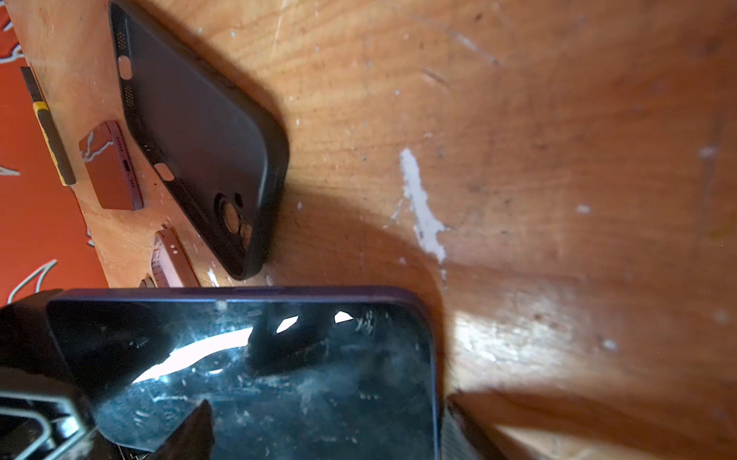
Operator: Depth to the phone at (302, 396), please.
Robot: 0.101 m
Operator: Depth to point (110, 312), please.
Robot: 0.110 m
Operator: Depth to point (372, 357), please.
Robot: 0.091 m
